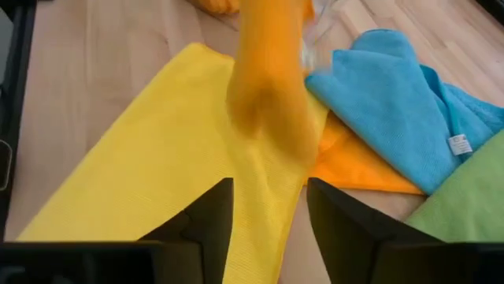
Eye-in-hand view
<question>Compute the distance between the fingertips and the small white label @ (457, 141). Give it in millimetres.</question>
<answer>284 mm</answer>
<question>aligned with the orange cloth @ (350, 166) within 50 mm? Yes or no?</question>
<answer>No</answer>
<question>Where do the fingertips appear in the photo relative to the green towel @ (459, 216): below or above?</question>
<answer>Above</answer>
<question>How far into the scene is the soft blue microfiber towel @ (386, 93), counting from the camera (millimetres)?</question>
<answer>276 mm</answer>
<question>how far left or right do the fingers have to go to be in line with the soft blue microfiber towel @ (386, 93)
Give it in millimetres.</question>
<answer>133 mm to the right</answer>
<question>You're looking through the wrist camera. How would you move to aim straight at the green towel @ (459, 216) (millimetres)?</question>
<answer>184 mm to the right and 93 mm down</answer>
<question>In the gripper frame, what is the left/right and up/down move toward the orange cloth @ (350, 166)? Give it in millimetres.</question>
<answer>89 mm to the right and 59 mm down</answer>
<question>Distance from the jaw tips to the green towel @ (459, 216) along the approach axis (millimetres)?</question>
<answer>105 mm</answer>
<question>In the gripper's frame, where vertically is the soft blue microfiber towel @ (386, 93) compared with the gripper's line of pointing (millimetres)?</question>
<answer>9 mm up</answer>
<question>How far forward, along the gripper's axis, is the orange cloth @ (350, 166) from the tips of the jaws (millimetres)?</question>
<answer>141 mm</answer>
